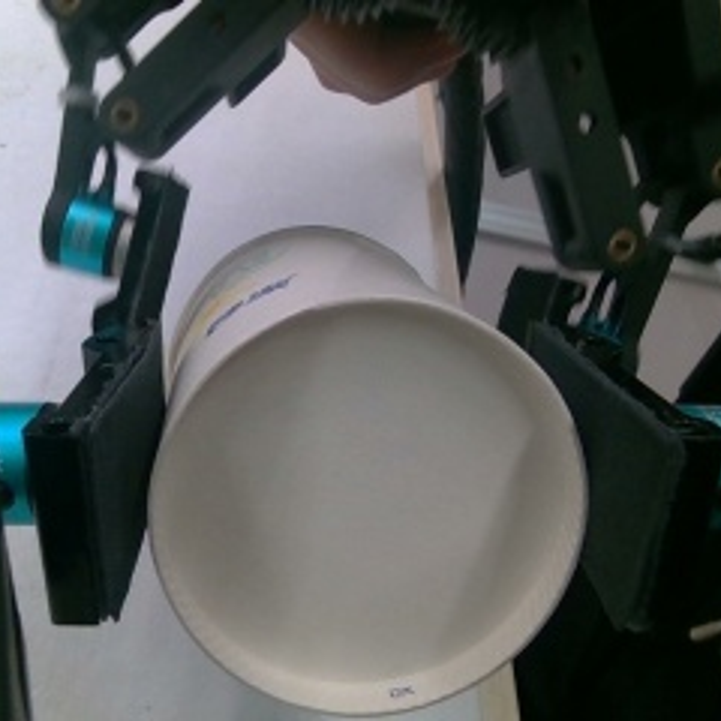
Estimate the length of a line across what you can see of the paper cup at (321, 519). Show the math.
Real size ≈ 5.3 cm
Edges: (217, 657), (474, 320)
Size in pixels = sqrt((474 - 217)^2 + (657 - 320)^2) = 424 px
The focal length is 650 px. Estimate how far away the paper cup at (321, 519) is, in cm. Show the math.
Depth = focal length * real size / size in pixels = 650 * 5.3 / 424 = 8.1 cm
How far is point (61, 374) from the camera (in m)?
0.223
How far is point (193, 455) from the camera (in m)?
0.079
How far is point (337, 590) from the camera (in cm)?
8.3
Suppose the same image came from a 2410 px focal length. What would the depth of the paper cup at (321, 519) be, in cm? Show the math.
Depth = focal length * real size / size in pixels = 2410 * 5.3 / 424 = 30.1 cm
